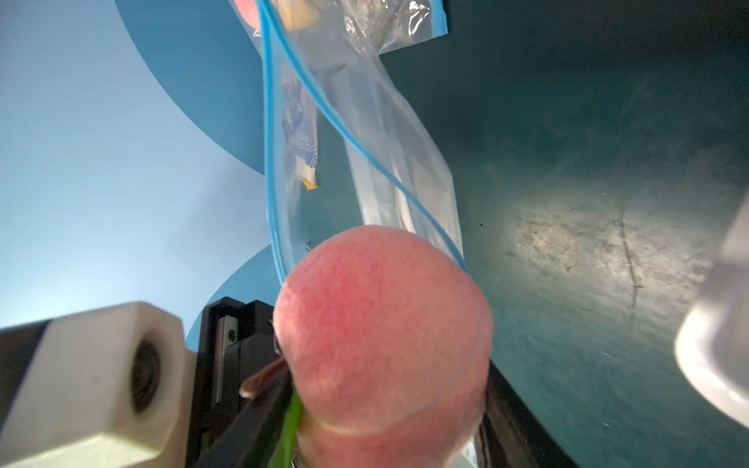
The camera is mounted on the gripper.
I'm trying to aim at the peach at [383, 316] — tell me the sideways and up/down shift. -> 0.1in to the right, 1.3in up
Is the green leaf at [279, 452] left or right of the gripper, and by how much? -> 1.0in to the left
